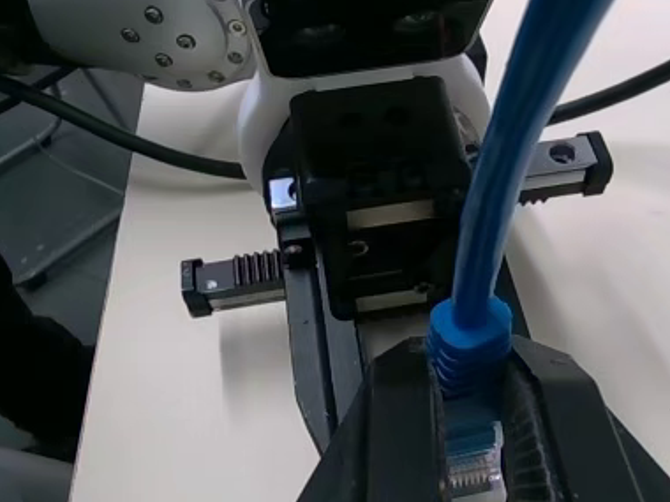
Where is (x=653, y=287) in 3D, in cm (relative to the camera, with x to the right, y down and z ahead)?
(8.8, 1.0, 18.6)

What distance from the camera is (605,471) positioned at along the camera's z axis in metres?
0.06

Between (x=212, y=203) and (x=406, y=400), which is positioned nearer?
(x=406, y=400)

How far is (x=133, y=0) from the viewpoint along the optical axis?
0.690 ft

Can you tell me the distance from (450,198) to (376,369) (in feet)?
0.23

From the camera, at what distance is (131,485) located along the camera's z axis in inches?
6.67

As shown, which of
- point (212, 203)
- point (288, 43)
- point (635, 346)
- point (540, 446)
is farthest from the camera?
point (212, 203)

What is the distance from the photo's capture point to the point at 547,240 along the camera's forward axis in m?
0.20

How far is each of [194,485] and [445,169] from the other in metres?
0.09

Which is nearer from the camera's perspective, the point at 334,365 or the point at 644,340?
the point at 334,365

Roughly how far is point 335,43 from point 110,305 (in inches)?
4.85

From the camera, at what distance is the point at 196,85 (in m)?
0.24

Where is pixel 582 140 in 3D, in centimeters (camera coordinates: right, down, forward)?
(5.8, -2.6, 16.1)

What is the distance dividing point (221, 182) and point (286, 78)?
0.379ft

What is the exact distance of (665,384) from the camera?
0.16m

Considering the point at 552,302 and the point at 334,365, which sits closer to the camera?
the point at 334,365

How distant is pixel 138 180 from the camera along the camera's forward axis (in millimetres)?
259

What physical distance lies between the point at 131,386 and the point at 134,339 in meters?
0.02

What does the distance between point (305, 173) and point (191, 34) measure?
93mm

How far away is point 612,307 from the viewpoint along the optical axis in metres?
0.18

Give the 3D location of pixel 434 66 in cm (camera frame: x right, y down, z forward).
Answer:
(2.2, -4.1, 15.7)

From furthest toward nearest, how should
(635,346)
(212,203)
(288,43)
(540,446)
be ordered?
1. (212,203)
2. (635,346)
3. (288,43)
4. (540,446)

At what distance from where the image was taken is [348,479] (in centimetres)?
6.7
